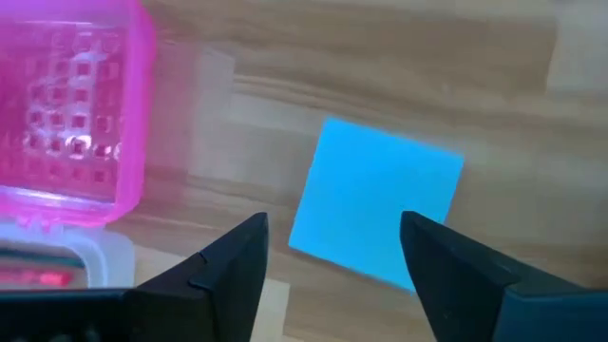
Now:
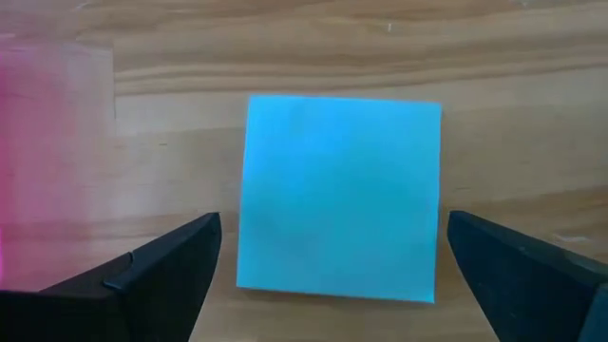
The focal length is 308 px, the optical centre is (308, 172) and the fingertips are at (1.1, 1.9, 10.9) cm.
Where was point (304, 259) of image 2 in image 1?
[338, 240]
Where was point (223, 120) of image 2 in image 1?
[304, 128]
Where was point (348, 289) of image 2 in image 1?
[361, 267]
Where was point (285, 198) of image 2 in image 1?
[336, 196]
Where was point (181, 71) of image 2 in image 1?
[281, 84]
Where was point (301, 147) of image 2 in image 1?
[355, 164]
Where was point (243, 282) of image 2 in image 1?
[292, 243]
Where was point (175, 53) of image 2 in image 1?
[279, 70]
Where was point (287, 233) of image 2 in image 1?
[331, 220]
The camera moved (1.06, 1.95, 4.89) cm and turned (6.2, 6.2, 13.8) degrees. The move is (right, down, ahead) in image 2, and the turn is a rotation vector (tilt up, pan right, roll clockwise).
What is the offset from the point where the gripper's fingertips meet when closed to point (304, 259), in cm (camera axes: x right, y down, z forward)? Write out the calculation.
Same point in image 1: (338, 240)
Lens distortion: small
Corrected for the turn = (338, 240) rotated by (-6.2, -6.2, -13.8) degrees = (325, 270)
Parallax in x = 325 − 304 = 21 px
Pixels from centre = 325 − 308 = 17 px
Depth = (focal length × move right − pixels from centre × move ahead) / parallax = (308 × 1.06 − 17 × 4.89) / 21 = (326.48 − 83.13) / 21 = 243.35 / 21 = 11.6 cm
Right of the camera = (x − centre x) × depth / focal length = (304 − 308) × 11.6 / 308 = -0.2 cm
Down from the camera = (y − centre y) × depth / focal length = (259 − 172) × 11.6 / 308 = 3.3 cm
From the fingertips = (right, down, depth) − fingertips = (-0.2, 3.3, 11.6) − (1.1, 1.9, 10.9) = (-1.3, 1.4, 0.7) cm
Between the fingers? maybe
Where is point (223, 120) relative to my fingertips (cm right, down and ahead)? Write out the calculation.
Same point in image 1: (304, 128)
Lens distortion: small
Corrected for the turn = (304, 128) rotated by (-6.2, -6.2, -13.8) degrees = (265, 167)
Parallax in y = 167 − 120 = 47 px
Pixels from centre = 167 − 172 = -5 px
Depth = (focal length × move down − pixels from centre × move ahead) / parallax = (308 × 1.95 − (-5) × 4.89) / 47 = (600.6 − (-24.45)) / 47 = 625.05 / 47 = 13.3 cm
Right of the camera = (x − centre x) × depth / focal length = (223 − 308) × 13.3 / 308 = -3.7 cm
Down from the camera = (y − centre y) × depth / focal length = (120 − 172) × 13.3 / 308 = -2.2 cm
From the fingertips = (right, down, depth) − fingertips = (-3.7, -2.2, 13.3) − (1.1, 1.9, 10.9) = (-4.8, -4.1, 2.4) cm
Between the fingers? no
